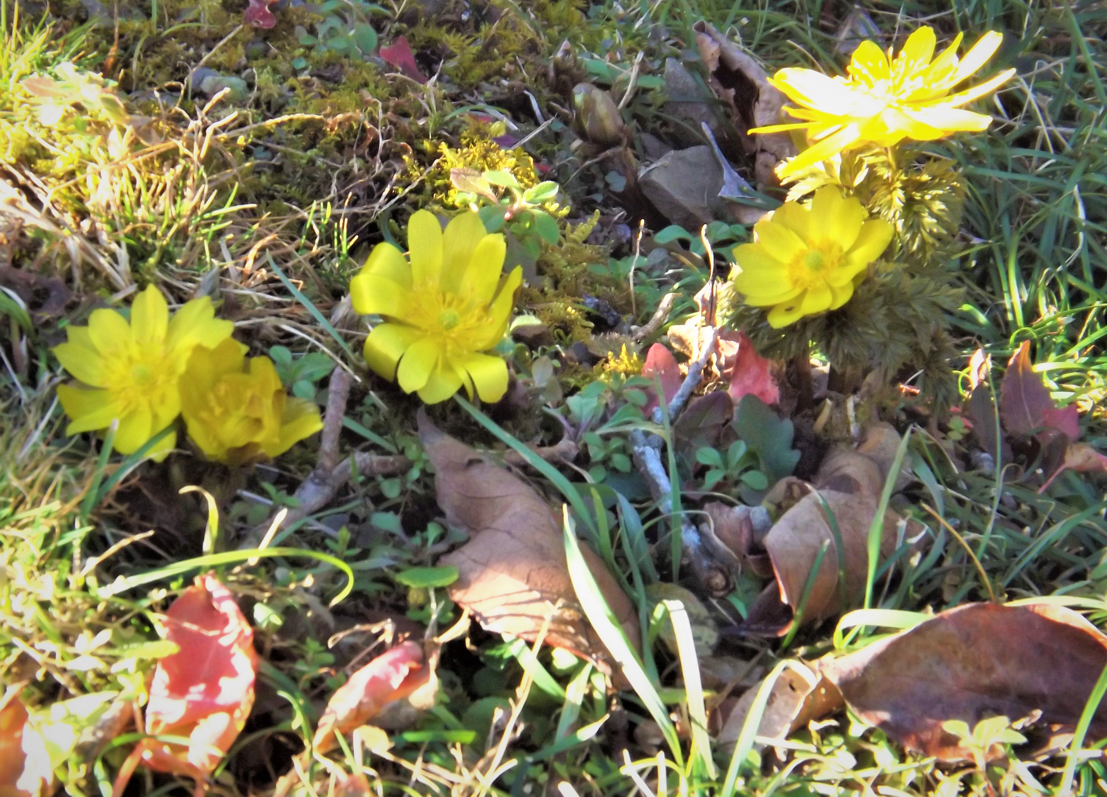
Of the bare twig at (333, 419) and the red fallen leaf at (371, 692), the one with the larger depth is the bare twig.
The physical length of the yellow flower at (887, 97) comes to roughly 52 millimeters.
